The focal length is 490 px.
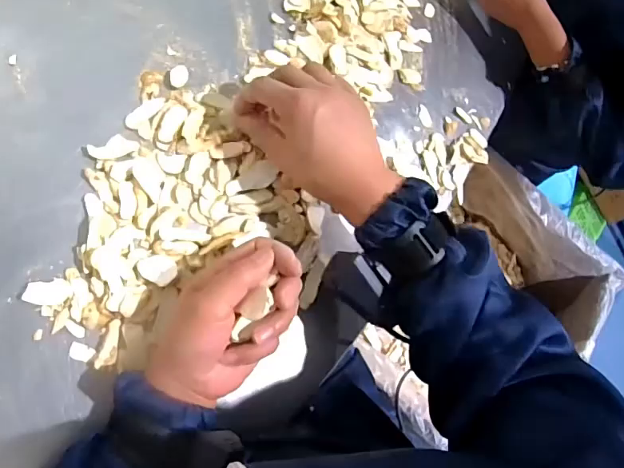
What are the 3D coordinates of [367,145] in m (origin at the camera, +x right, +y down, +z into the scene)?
(0.046, -0.068, 0.380)

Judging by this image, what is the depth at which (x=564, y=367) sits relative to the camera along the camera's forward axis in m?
0.32

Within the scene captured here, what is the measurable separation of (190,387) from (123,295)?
0.09 metres

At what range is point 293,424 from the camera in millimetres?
411

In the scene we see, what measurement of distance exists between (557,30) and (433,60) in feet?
0.58

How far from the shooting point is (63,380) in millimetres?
347

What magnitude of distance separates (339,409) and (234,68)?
1.082 ft

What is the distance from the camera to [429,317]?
0.36 metres

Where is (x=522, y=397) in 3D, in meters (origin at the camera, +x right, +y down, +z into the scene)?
(0.150, 0.102, 0.301)

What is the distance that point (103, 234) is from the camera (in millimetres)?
366

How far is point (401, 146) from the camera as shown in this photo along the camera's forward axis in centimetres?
50.9

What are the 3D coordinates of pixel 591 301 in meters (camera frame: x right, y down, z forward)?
(0.496, 0.095, 0.747)

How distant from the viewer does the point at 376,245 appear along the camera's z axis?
0.37m

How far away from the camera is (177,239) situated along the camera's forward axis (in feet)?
1.29

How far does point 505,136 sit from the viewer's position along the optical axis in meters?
0.73
